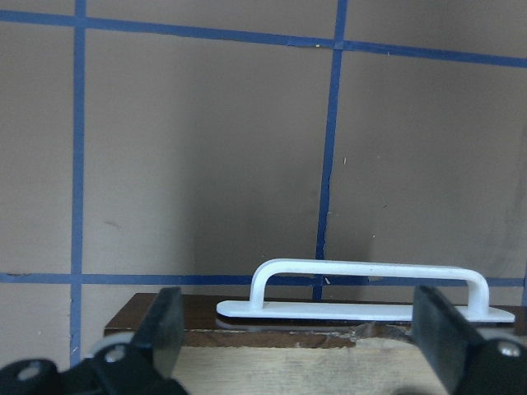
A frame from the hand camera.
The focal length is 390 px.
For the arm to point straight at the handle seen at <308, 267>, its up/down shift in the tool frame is 2.4 centimeters down.
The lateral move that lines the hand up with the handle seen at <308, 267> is 1.1 centimeters right.
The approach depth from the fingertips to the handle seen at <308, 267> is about 8.5 centimeters.
